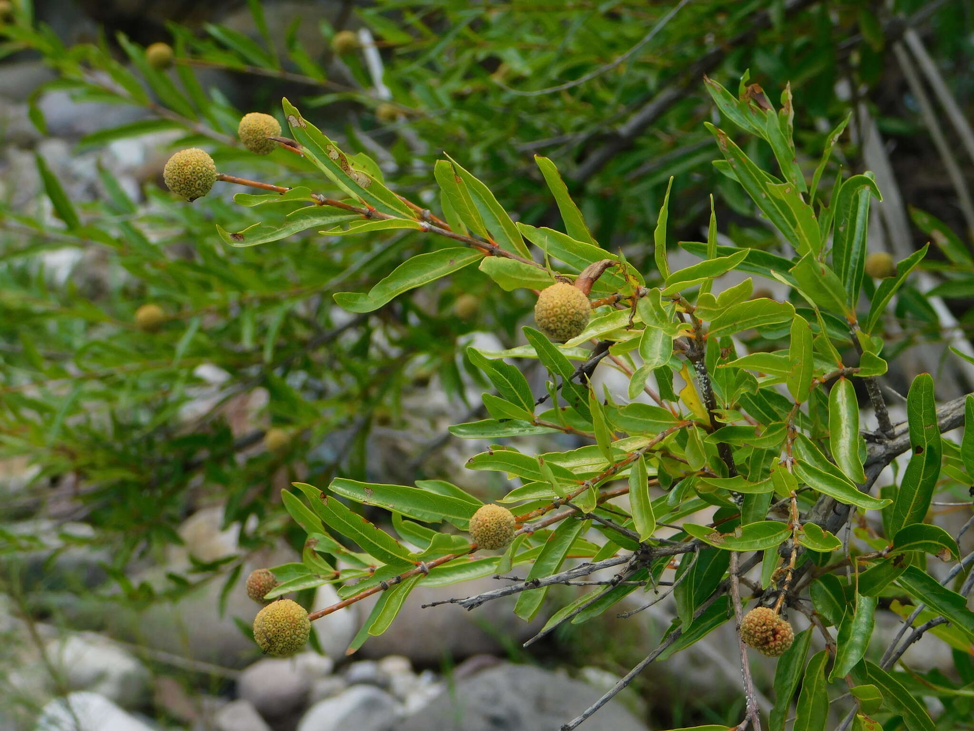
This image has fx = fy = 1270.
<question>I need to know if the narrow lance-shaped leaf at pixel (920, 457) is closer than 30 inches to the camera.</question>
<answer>yes</answer>
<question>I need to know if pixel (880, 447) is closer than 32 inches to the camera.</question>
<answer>yes</answer>
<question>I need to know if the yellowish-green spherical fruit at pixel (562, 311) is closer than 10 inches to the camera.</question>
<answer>no</answer>
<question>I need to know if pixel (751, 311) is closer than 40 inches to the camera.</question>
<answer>yes</answer>
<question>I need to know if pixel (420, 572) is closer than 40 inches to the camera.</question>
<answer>yes</answer>
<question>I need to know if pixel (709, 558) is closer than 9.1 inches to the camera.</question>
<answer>no</answer>
